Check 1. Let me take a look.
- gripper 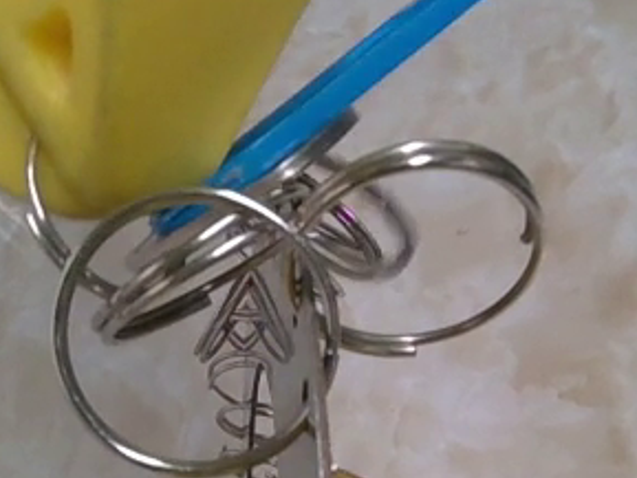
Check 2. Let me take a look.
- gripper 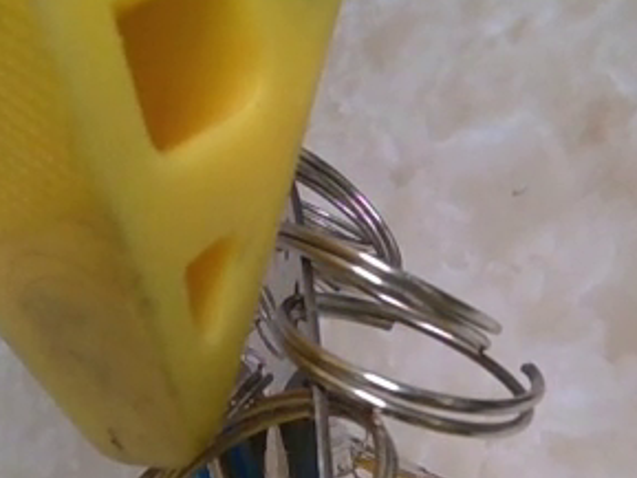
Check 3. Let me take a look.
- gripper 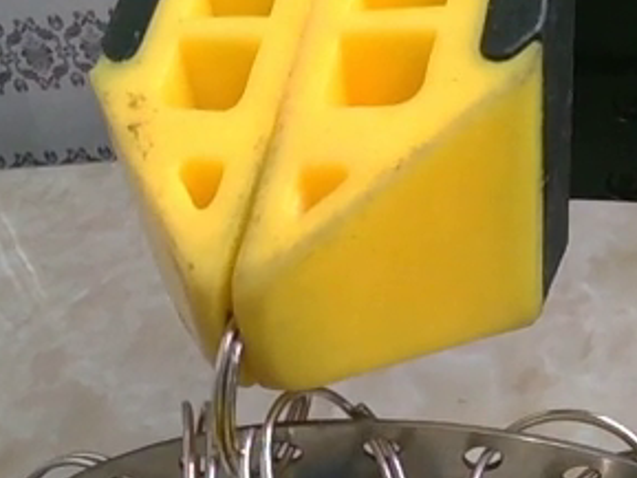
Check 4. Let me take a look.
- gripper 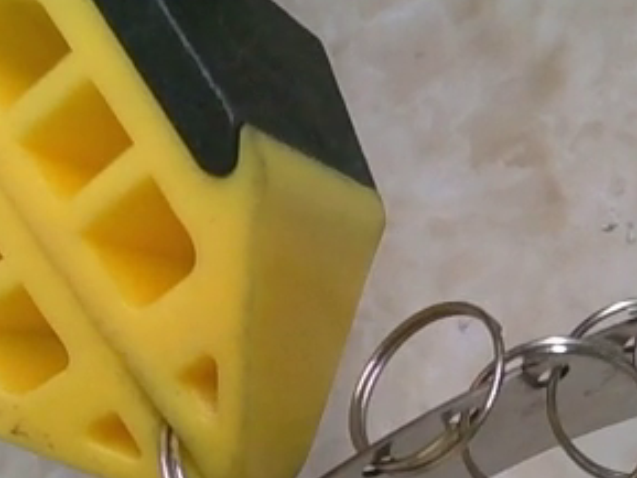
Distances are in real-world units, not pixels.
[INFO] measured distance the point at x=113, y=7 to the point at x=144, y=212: 0.02 metres
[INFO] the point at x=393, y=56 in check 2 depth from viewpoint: 0.41 metres
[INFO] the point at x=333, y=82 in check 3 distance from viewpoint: 0.09 metres
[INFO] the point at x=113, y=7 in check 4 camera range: 0.08 metres
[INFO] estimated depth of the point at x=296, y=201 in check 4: 0.09 metres
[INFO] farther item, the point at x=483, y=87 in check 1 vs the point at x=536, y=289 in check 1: the point at x=483, y=87 in check 1
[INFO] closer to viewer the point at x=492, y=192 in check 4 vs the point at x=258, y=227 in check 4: the point at x=258, y=227 in check 4
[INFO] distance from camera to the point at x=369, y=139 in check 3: 0.08 metres
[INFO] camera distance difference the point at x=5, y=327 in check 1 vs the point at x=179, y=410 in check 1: 0.10 metres
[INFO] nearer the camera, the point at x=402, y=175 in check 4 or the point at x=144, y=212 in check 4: the point at x=144, y=212 in check 4
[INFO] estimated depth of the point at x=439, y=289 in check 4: 0.39 metres
